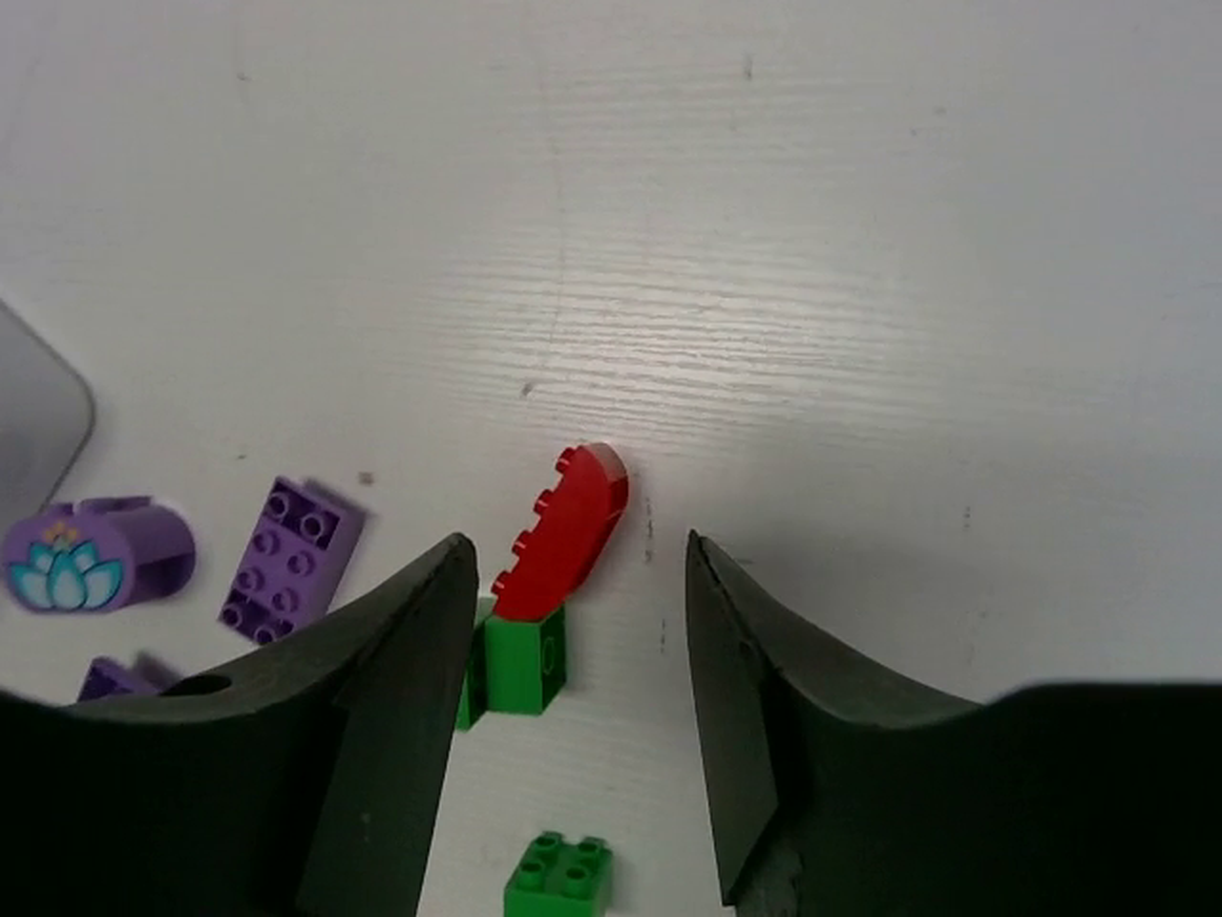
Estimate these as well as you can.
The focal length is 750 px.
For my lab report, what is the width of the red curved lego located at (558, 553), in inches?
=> 0.9in
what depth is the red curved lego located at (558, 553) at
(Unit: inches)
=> 9.6in
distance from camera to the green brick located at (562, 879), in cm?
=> 25.9cm
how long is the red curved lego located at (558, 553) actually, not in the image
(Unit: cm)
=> 6.4cm
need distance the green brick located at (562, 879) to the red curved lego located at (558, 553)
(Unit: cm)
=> 11.7cm
